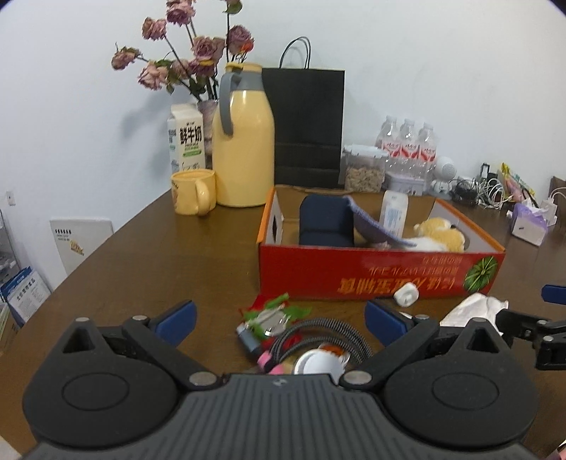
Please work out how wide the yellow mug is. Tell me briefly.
I'd estimate 3.6 in.
